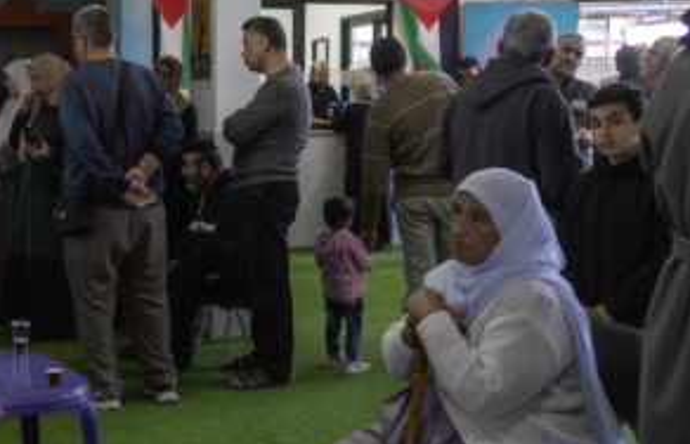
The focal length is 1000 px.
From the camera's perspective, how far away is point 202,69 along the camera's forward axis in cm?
628

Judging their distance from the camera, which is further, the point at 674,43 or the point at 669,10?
the point at 669,10

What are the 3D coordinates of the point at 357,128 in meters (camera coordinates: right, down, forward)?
(0.09, -0.75, 8.03)

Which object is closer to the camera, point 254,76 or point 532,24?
point 532,24

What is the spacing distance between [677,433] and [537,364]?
572 mm

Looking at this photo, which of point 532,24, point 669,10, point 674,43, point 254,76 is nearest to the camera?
point 532,24

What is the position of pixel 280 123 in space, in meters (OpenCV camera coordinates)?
(-0.30, -0.45, 4.54)

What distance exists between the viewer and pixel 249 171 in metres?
4.61

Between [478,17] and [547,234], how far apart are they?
1013cm

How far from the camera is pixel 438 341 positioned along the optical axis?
2.20 m

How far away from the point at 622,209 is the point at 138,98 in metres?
2.02

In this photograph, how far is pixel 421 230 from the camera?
4.75 m

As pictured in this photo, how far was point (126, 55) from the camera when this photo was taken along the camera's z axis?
9426 millimetres

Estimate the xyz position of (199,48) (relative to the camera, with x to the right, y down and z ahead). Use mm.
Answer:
(-931, -1114, 6282)

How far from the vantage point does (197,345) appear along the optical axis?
17.6 feet

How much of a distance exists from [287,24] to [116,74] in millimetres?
7800

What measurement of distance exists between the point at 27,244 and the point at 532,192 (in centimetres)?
370

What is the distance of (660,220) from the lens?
3045 millimetres

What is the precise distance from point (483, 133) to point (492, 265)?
5.31ft

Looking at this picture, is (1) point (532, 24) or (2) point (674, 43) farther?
(2) point (674, 43)

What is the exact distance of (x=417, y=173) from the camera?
15.6 feet

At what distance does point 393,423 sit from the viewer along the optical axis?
2.45 metres

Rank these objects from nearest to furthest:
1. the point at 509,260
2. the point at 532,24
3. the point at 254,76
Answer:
the point at 509,260, the point at 532,24, the point at 254,76
